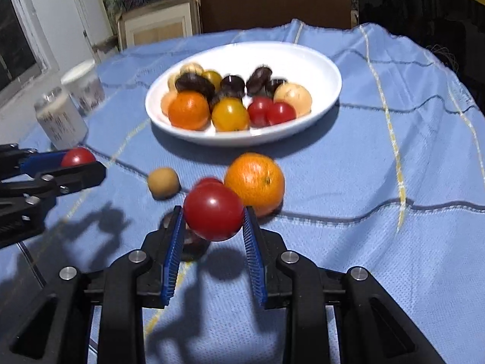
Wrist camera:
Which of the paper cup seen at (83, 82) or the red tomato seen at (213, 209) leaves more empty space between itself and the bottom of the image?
the paper cup

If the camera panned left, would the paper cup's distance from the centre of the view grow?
no

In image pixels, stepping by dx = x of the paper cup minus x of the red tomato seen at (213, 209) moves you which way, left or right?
left

